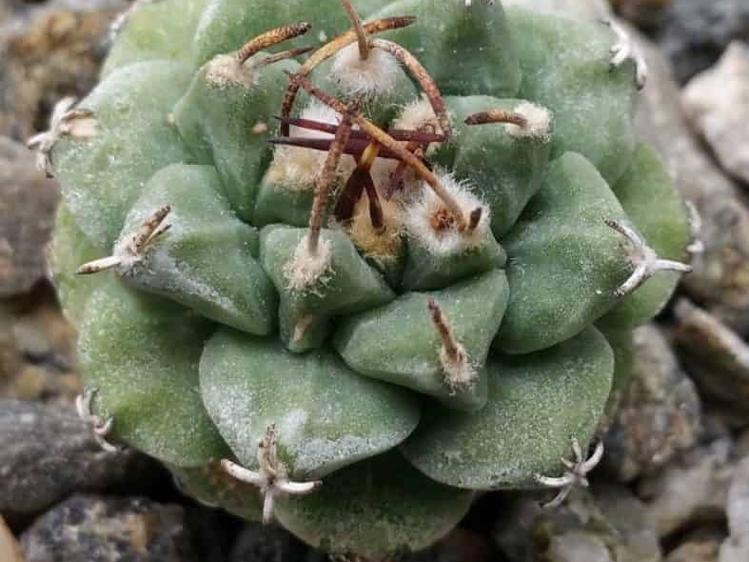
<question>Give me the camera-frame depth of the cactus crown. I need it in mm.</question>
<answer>81 millimeters</answer>
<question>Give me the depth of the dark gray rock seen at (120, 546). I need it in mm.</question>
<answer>92 millimeters</answer>
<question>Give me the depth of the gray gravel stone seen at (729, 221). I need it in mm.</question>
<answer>109 millimeters</answer>
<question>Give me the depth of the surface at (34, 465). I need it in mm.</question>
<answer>93 millimeters</answer>
